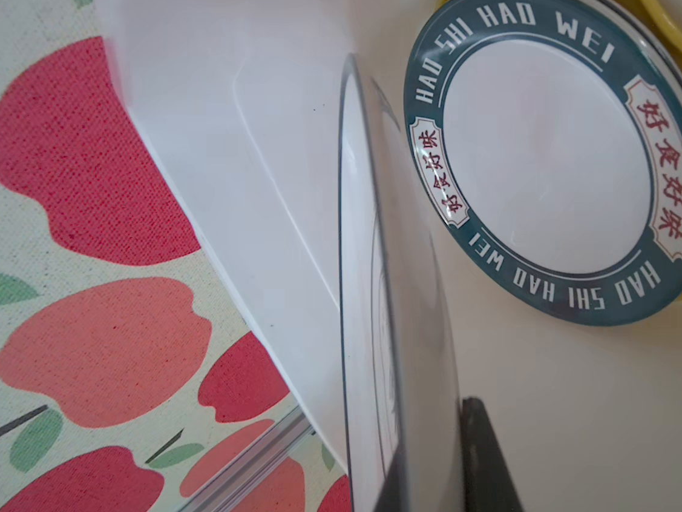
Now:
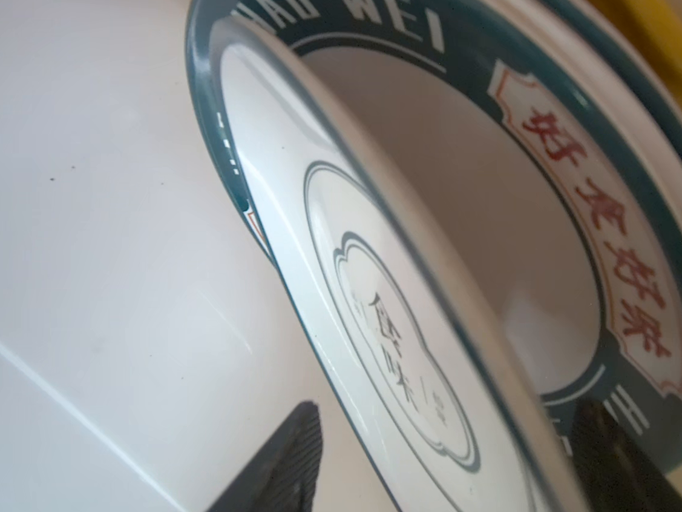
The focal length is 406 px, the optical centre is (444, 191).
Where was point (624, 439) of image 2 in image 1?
on the gripper
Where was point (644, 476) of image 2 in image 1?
on the gripper
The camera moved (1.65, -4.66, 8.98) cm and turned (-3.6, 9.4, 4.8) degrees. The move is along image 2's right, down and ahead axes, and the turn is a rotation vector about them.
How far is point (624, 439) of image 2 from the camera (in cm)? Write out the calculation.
Match in image 1: it moves with the camera, so can't triangulate
Depth by eye ≈ 7.7 cm
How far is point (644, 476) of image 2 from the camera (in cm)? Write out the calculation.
Match in image 1: it moves with the camera, so can't triangulate
Depth by eye ≈ 6.9 cm
